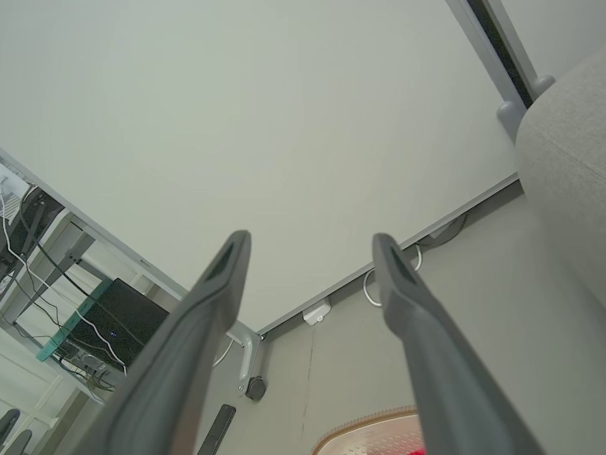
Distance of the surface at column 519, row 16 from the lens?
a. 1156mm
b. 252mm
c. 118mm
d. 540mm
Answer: d.
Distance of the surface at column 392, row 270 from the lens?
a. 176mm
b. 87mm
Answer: b.
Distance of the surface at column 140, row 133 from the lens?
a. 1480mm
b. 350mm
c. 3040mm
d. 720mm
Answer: d.
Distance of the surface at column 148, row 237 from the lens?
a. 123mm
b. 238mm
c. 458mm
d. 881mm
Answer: d.
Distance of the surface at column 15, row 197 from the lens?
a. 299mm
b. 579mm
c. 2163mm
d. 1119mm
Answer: d.
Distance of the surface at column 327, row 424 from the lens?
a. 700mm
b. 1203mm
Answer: a.
